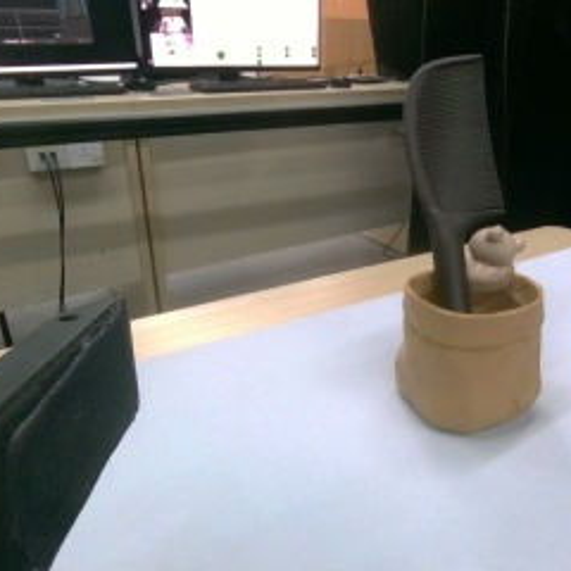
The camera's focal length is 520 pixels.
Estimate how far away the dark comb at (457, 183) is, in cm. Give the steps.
True size ≈ 5.0 cm
Edge pixels: (417, 189), (497, 178)
Apparent size = sqrt((497 - 417)^2 + (189 - 178)^2) = 81 px
Distance from the camera = focal length * true size / apparent size = 520 * 5.0 / 81 = 32.1 cm
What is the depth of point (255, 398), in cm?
32.0
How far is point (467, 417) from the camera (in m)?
0.285
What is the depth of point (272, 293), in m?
0.500
